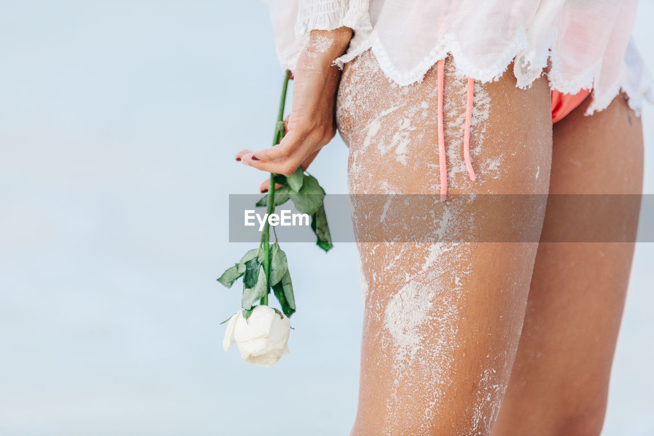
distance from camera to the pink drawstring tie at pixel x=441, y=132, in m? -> 0.899 metres
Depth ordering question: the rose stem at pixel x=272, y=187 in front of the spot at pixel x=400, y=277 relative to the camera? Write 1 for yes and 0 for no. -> 0
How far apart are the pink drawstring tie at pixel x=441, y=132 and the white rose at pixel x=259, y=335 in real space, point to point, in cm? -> 28.3 centimetres
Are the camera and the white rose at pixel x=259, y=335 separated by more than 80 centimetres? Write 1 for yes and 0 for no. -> 1
